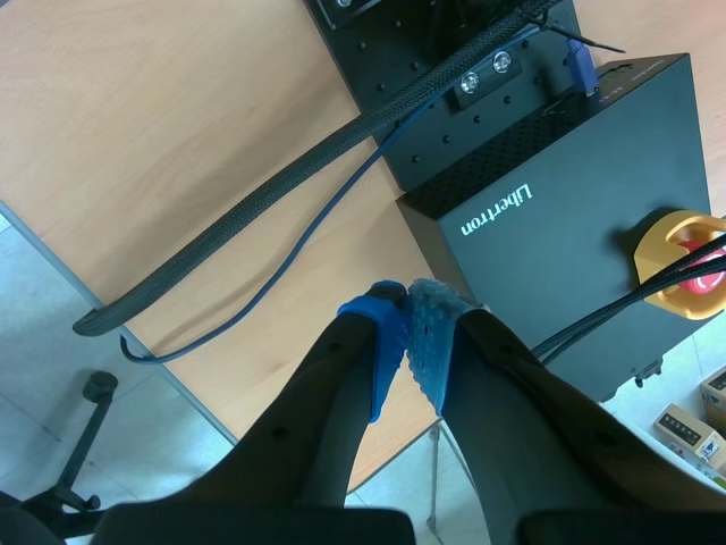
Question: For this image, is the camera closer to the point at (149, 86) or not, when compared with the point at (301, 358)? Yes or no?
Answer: Yes.

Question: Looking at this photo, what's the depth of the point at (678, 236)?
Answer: 34.3cm.

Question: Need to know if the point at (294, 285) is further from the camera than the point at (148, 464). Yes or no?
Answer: No.

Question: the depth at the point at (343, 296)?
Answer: 38.0cm.

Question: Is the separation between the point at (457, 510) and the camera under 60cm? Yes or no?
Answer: No.

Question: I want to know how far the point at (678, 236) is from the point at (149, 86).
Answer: 39.9cm.

